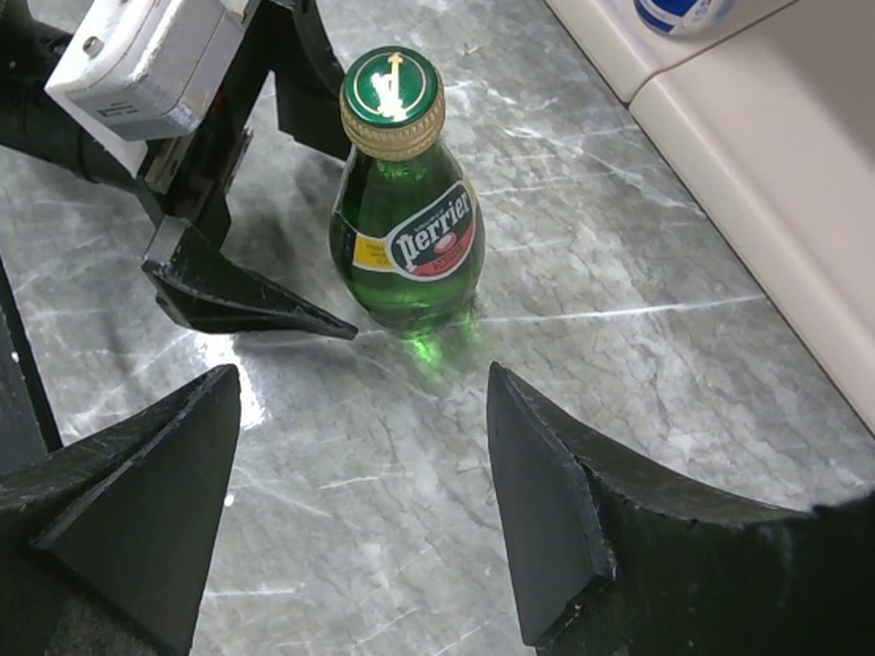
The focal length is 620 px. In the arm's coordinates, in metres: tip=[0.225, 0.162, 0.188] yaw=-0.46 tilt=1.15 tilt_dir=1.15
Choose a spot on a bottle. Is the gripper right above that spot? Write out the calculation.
Bottle: at (406, 222)
Going straight down, the gripper lands at: (405, 433)
Offset right in the image ~ 0.009 m
Offset up in the image ~ 0.059 m
Image right, in the arm's axes = (cos(yaw), sin(yaw)) = (cos(-0.46), sin(-0.46)) = (0.896, -0.444)
Image up, in the arm's axes = (-sin(yaw), cos(yaw)) = (0.444, 0.896)
Move = offset right * image right + offset up * image up = 0.009 * (0.896, -0.444) + 0.059 * (0.444, 0.896) = (0.034, 0.049) m
Target = tip + move = (0.225, 0.162) + (0.034, 0.049) = (0.259, 0.211) m
Distance to move = sqrt(0.034**2 + 0.049**2) = 0.060 m
Lined up (within 0.02 m)? 0.060 >= 0.02, so no
